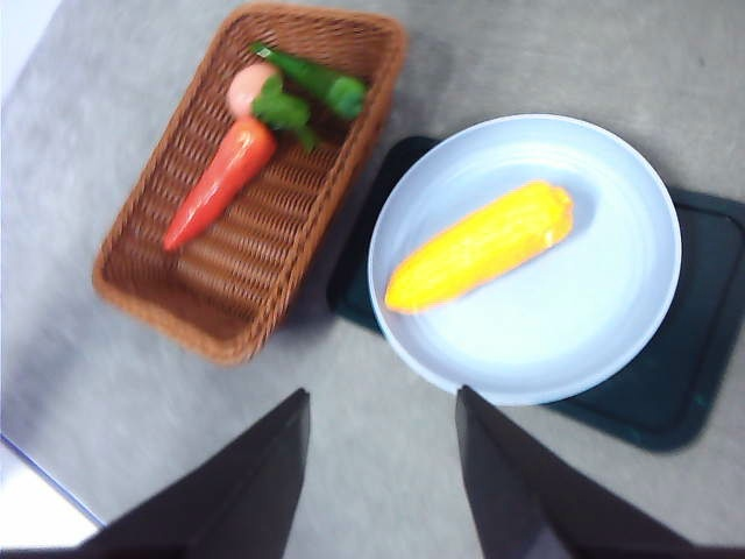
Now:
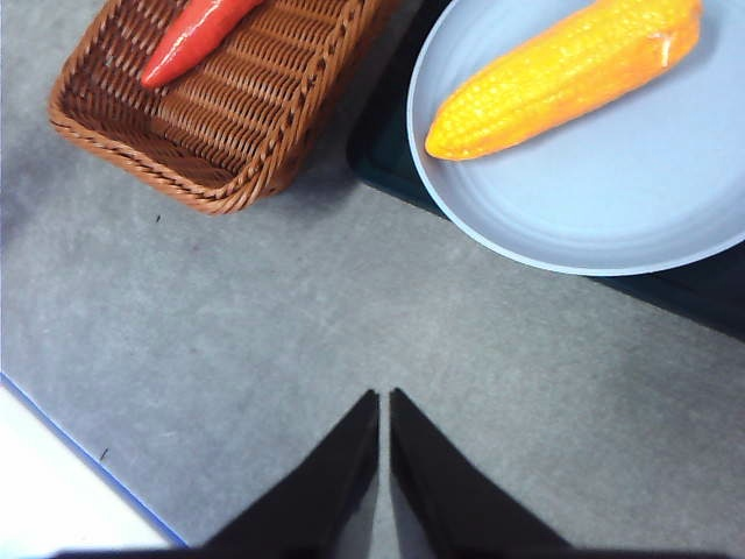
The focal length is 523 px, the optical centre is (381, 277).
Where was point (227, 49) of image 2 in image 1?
[229, 214]
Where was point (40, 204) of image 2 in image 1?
[84, 341]
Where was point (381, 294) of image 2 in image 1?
[360, 412]
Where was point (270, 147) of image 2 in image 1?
[267, 312]
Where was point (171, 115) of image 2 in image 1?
[189, 270]
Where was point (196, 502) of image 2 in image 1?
out of view
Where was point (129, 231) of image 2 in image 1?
[160, 363]
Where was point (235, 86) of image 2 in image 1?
[238, 245]
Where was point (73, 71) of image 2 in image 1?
[110, 247]
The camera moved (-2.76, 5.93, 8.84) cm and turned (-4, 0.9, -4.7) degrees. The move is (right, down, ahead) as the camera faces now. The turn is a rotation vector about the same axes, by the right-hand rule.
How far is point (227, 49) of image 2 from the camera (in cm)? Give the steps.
Same point in image 1: (229, 214)
Lens distortion: small
Without the rotation = (229, 214) rotated by (4, -0.9, 4.7) degrees = (225, 163)
Disparity in y = 163 - 49 = 114 px
Pixels from centre = 163 - 277 = -114 px
Depth = (focal length * move down - pixels from centre * move ahead) / disparity = (523 * 5.93 - (-114) * 8.84) / 114 = (3101.39 - (-1007.76)) / 114 = 4109.15 / 114 = 36.0 cm
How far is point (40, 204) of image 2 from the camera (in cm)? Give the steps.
Same point in image 1: (84, 341)
Lens distortion: small
Without the rotation = (84, 341) rotated by (4, -0.9, 4.7) degrees = (72, 280)
Disparity in y = 280 - 204 = 76 px
Pixels from centre = 280 - 277 = 3 px
Depth = (focal length * move down - pixels from centre * move ahead) / disparity = (523 * 5.93 - 3 * 8.84) / 76 = (3101.39 - 26.52) / 76 = 3074.87 / 76 = 40.5 cm
